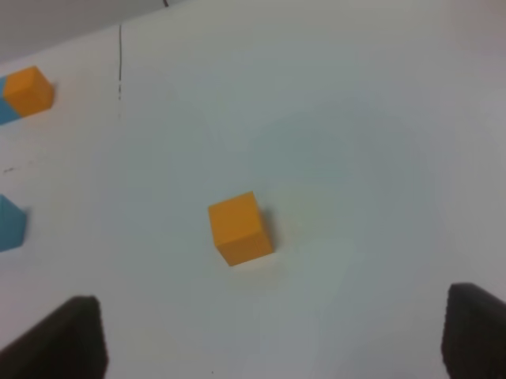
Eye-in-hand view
What's the orange cube at (239, 227)'s width? Give it in mm. Roughly is fine.
About 41 millimetres, judging by the image.
how far between the blue cube at (9, 225) and the white table at (356, 158)
Give it in mm. Roughly is fine.
337 millimetres
What's the depth of the white table at (356, 158) in this frame? Give it in mm. Roughly is fine.
I'd say 453 millimetres.
